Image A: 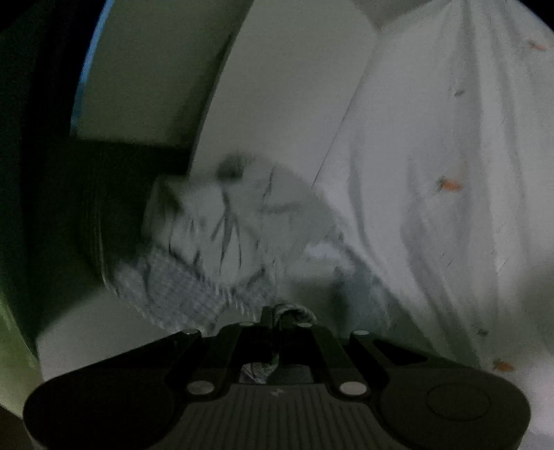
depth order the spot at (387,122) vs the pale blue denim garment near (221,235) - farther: spot at (387,122)
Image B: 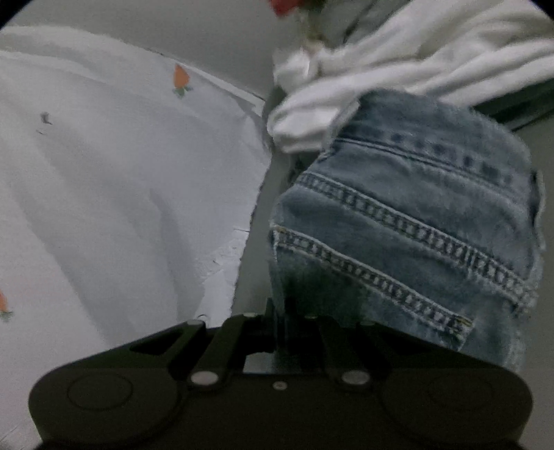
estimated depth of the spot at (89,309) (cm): 27.7
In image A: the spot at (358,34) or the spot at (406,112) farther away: spot at (406,112)
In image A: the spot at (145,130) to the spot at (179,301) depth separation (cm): 7.5
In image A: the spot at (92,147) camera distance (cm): 37.9
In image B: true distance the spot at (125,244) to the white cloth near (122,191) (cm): 7.8
